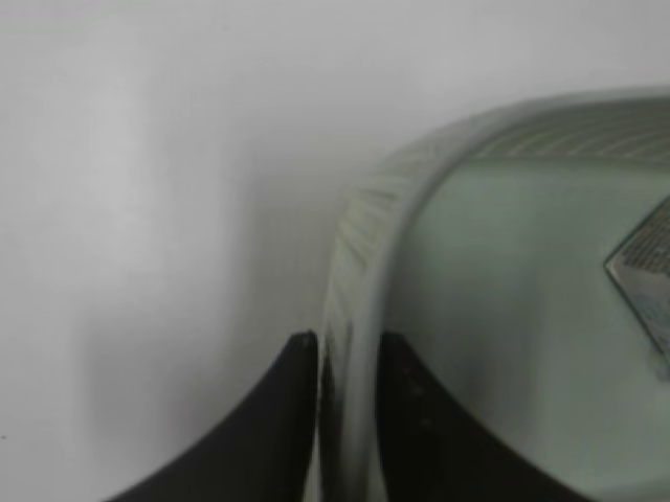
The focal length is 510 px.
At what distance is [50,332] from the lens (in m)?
0.155

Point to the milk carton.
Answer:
(647, 267)

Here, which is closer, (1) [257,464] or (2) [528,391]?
(1) [257,464]

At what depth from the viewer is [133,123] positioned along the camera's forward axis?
0.151 meters

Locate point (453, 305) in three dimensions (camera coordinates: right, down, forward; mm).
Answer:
(41, 25, 176)

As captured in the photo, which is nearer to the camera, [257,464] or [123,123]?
[257,464]

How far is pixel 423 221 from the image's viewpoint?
0.558 ft

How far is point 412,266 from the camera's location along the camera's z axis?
0.171 m

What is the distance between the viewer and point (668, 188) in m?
0.187

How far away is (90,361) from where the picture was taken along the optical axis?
159 mm

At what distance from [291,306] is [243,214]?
3.5 cm

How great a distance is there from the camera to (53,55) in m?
0.144

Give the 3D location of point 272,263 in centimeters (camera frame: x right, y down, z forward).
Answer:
(-2.0, 1.0, 16.8)

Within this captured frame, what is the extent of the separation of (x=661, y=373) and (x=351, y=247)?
13.2 cm

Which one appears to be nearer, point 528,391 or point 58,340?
point 58,340

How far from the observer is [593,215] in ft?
0.602

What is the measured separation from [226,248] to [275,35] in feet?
0.221

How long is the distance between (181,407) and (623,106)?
7.19 inches
